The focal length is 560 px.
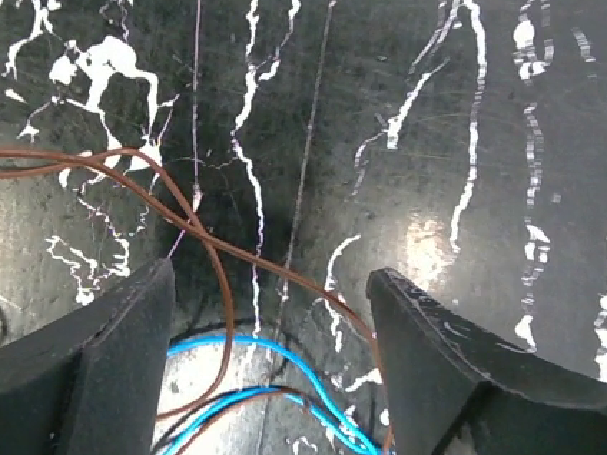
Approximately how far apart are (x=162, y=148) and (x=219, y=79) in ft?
0.089

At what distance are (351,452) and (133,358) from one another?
4.72 inches

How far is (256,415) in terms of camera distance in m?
0.188

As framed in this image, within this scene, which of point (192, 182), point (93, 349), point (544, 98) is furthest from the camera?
point (544, 98)

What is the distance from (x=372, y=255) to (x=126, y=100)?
0.304 feet

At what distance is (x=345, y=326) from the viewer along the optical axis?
190 mm

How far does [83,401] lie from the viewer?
0.249 feet

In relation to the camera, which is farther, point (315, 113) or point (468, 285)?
point (468, 285)

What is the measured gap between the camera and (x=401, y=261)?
0.627 ft

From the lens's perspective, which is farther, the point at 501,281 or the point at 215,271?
the point at 501,281

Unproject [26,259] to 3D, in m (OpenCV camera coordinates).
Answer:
(-0.083, 0.010, 0.163)

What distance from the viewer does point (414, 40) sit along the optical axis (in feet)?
0.590

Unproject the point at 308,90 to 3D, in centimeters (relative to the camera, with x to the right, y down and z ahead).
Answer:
(0.1, -4.3, 17.4)

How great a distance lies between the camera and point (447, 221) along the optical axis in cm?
19.3

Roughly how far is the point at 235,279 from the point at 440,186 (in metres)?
0.075

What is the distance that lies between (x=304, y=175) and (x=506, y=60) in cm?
7.9

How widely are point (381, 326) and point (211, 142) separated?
7.6 cm

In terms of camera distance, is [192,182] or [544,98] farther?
[544,98]

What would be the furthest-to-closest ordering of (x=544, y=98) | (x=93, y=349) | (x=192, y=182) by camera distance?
(x=544, y=98)
(x=192, y=182)
(x=93, y=349)

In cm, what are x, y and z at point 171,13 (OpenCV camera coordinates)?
(-3.9, -6.3, 16.1)

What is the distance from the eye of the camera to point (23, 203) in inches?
6.30

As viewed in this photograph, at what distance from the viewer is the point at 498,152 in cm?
19.3

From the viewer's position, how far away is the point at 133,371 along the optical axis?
10.4cm
